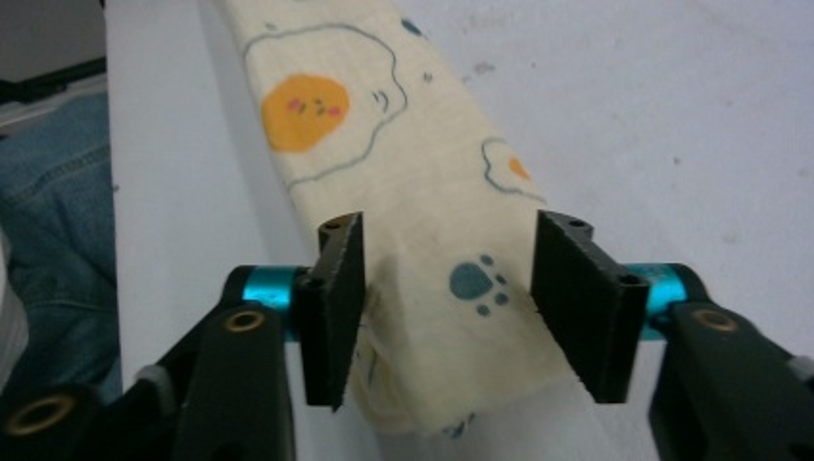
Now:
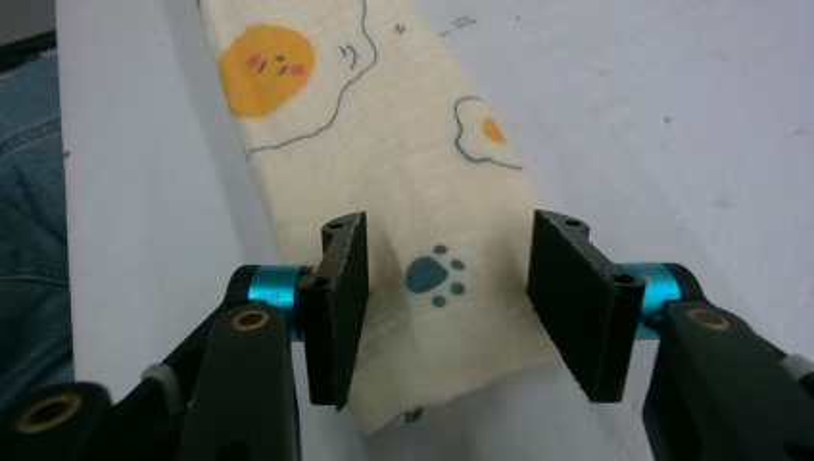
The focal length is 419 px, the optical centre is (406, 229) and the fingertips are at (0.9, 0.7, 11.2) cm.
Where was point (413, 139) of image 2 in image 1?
[444, 171]
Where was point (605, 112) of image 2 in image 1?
[618, 153]
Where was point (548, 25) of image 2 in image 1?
[562, 72]
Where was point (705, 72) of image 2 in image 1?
[711, 116]
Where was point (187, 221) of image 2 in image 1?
[226, 252]
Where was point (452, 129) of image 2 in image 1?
[480, 165]
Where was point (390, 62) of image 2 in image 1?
[420, 106]
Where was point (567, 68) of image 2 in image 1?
[581, 111]
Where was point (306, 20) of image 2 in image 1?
[341, 69]
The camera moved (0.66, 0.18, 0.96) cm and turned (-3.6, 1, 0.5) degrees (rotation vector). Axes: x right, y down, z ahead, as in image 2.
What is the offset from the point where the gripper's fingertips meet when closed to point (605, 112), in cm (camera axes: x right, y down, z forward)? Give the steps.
In image 1: (618, 153)
Lens distortion: small
With the camera's turn undone = (618, 153) rotated by (3.6, -1, -0.5) degrees = (611, 124)
Disparity in y = 124 - 112 = 12 px
Pixels from centre = 124 - 229 = -105 px
Depth = (focal length · move down - pixels from centre · move ahead) / disparity = (419 · 0.18 - (-105) · 0.96) / 12 = (75.42 - (-100.8)) / 12 = 176.22 / 12 = 14.7 cm
Right of the camera ≈ 7.1 cm
Down from the camera ≈ -4.2 cm
From the fingertips = (right, down, depth) - fingertips = (7.1, -4.2, 14.7) - (0.9, 0.7, 11.2) = (6.2, -4.9, 3.5) cm
Between the fingers? no
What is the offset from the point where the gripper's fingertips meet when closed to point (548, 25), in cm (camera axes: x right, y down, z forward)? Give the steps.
In image 1: (562, 72)
Lens distortion: small
With the camera's turn undone = (562, 72) rotated by (3.6, -1, -0.5) degrees = (556, 41)
Disparity in y = 41 - 25 = 16 px
Pixels from centre = 41 - 229 = -188 px
Depth = (focal length · move down - pixels from centre · move ahead) / disparity = (419 · 0.18 - (-188) · 0.96) / 16 = (75.42 - (-180.48)) / 16 = 255.9 / 16 = 16.0 cm
Right of the camera = (x - centre x) · depth / focal length = (548 - 406) · 16.0 / 419 = 5.4 cm
Down from the camera = (y - centre y) · depth / focal length = (25 - 229) · 16.0 / 419 = -7.8 cm
From the fingertips = (right, down, depth) - fingertips = (5.4, -7.8, 16.0) - (0.9, 0.7, 11.2) = (4.5, -8.5, 4.8) cm
Between the fingers? no
